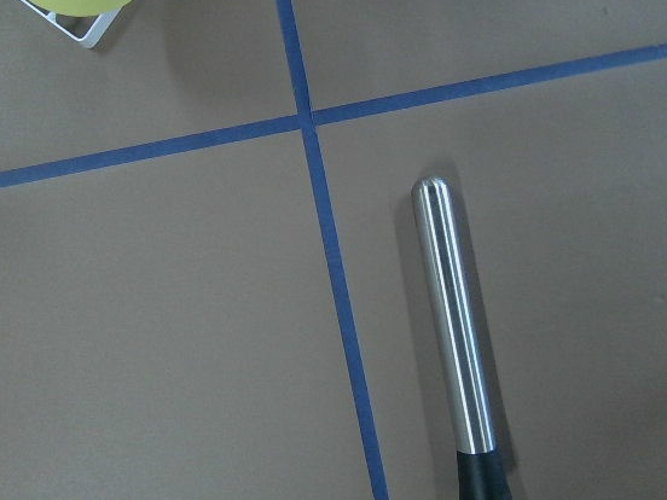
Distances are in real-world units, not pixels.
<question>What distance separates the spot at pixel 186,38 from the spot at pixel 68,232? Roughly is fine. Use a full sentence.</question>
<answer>The vector from the spot at pixel 186,38 to the spot at pixel 68,232 has a length of 147 millimeters.</answer>
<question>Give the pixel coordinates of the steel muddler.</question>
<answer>454,339</answer>
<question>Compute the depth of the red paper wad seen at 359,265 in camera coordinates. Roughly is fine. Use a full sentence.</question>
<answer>There isn't a red paper wad in this view.</answer>
